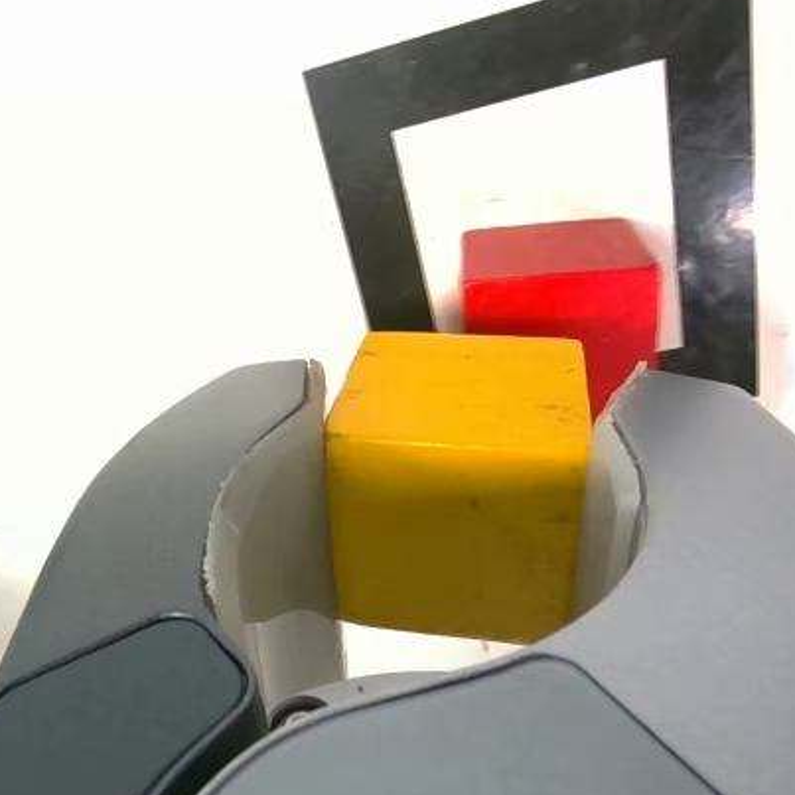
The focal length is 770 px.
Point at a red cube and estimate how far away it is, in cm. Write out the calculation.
Pixel: (563, 298)
Edges: (460, 317), (661, 317)
Size in the image = 661 - 460 = 201 px
Real size ~ 4.1 cm
Depth = focal length * real size / size in the image = 770 * 4.1 / 201 = 15.7 cm
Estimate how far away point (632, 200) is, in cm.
18.4
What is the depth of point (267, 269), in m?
0.21
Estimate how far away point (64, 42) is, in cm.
18.5
